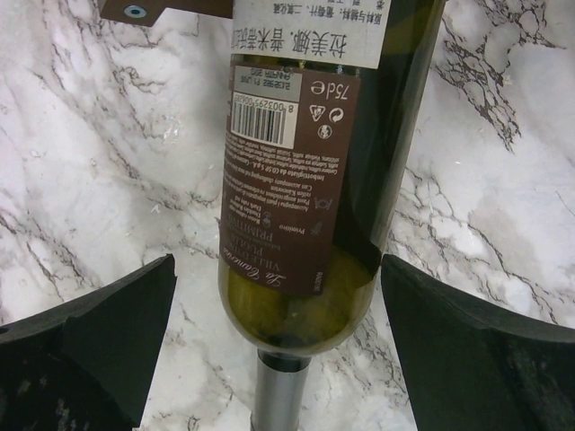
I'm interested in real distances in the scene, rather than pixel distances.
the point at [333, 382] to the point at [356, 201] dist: 0.148 metres
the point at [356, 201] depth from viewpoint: 0.121 metres
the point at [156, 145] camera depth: 0.222 metres
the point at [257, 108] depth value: 0.113 metres
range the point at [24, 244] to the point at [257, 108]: 0.225 metres
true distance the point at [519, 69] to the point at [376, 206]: 0.135 metres
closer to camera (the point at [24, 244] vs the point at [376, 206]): the point at [376, 206]
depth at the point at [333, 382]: 0.221 metres
